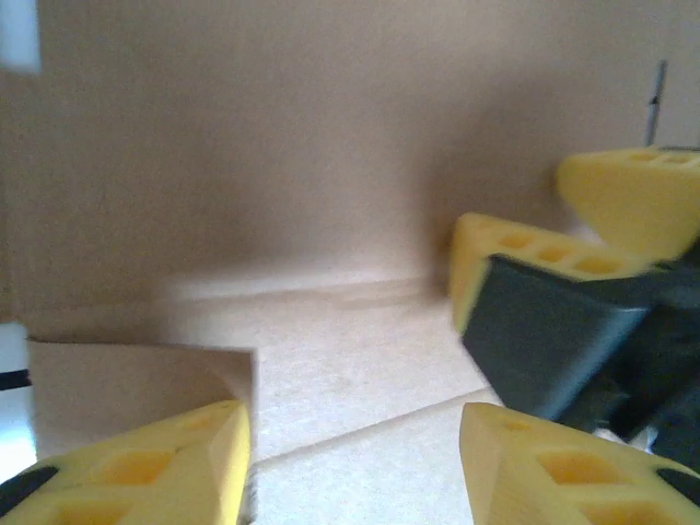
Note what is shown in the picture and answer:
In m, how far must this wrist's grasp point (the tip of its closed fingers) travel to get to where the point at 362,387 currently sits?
0.057

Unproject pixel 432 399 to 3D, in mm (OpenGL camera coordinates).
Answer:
(34, -54, -173)

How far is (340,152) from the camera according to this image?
129 mm

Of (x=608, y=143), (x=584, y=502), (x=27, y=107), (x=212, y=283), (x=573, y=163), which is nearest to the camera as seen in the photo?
(x=584, y=502)

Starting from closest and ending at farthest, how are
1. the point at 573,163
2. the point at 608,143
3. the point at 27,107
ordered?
the point at 27,107 → the point at 573,163 → the point at 608,143

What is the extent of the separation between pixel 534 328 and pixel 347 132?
76 mm

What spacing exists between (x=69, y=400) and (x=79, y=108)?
0.065 meters

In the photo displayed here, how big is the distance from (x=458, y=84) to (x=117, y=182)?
115 millimetres

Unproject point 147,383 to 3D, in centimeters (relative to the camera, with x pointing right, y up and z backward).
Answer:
(-4.9, -2.9, -10.5)

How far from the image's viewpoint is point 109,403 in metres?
0.101

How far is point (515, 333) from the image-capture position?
0.116 metres

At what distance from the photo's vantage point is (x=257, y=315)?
0.122 meters

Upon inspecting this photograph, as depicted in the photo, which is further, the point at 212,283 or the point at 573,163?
the point at 573,163

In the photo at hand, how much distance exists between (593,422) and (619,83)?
0.182m

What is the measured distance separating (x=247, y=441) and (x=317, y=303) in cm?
4.9

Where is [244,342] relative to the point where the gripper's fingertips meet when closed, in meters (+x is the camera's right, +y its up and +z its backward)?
(-0.031, 0.012, -0.028)

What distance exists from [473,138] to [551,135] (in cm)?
5.2

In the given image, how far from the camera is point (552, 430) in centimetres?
7.6

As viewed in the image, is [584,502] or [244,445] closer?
[584,502]

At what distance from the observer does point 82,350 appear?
97 mm

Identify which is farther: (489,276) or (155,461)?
(489,276)

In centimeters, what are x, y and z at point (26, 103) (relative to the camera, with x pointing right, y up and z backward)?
(-6.4, 3.2, -8.6)

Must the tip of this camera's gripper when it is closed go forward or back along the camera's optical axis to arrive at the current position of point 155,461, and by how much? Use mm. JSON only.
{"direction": "back", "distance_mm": 21}

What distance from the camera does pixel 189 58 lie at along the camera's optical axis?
101 mm

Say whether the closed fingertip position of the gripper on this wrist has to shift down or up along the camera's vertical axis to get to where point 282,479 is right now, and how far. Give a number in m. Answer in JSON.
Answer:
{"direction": "down", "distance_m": 0.035}

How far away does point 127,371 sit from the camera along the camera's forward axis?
10.2 centimetres

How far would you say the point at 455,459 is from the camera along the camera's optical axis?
0.620ft
